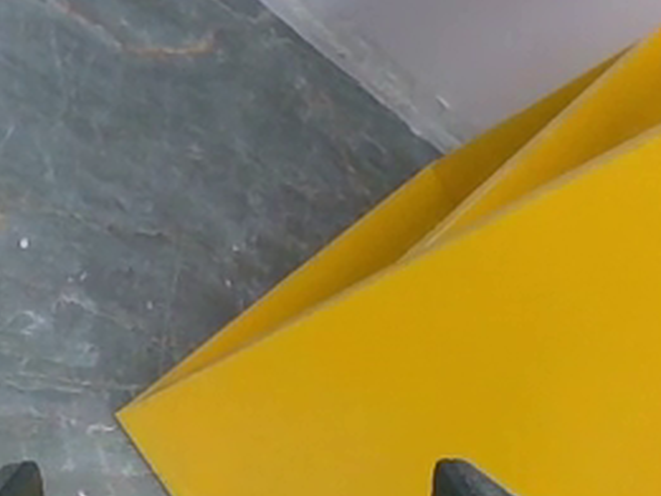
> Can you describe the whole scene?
A large, smooth yellow object with folded sides and a pointed corner fills much of the right and bottom of the view. It rests on a grey, stone-like surface, with a pale, light grey area at the top. Dark gripper tips poke in at the bottom edge.
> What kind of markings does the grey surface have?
Mottled, with pale streaks and rusty brown veins
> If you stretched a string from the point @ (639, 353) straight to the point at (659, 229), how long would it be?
4.2 centimeters
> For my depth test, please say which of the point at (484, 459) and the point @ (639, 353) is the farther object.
The point at (484, 459)
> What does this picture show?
It shows a folded yellow object, like a paper or card bag, lying on a dark grey stone-like floor beside a pale surface.
